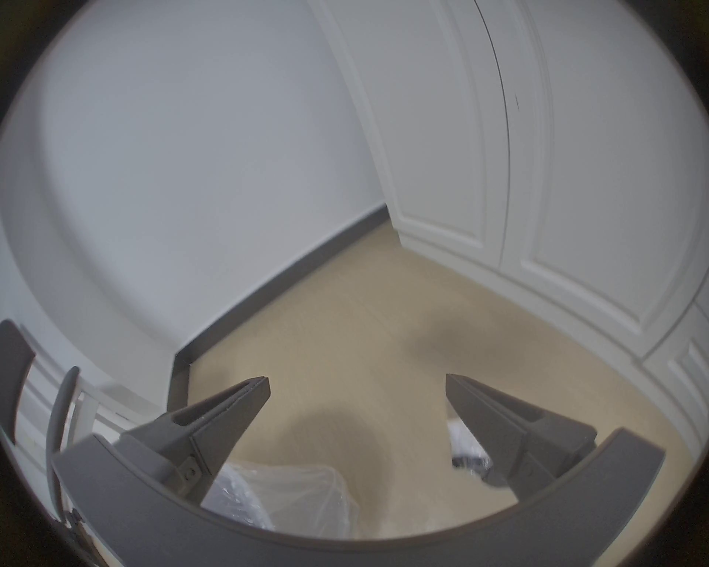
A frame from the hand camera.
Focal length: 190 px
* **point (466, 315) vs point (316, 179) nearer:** point (466, 315)
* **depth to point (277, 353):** 56.9 centimeters
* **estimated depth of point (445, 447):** 26.7 centimeters
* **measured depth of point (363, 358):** 46.6 centimeters
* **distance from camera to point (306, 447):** 34.3 centimeters
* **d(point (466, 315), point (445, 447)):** 31.0 centimeters
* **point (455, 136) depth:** 28.0 centimeters
